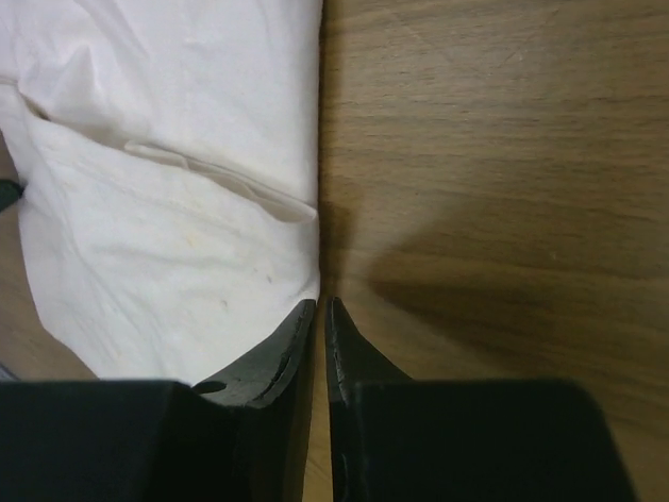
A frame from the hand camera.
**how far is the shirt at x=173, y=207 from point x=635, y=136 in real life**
approx 17.3 cm

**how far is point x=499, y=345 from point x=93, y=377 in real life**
approx 38.1 cm

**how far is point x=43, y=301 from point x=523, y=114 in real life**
approx 38.3 cm

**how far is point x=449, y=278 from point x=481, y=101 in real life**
approx 5.4 cm

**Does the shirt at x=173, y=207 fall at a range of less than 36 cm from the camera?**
yep

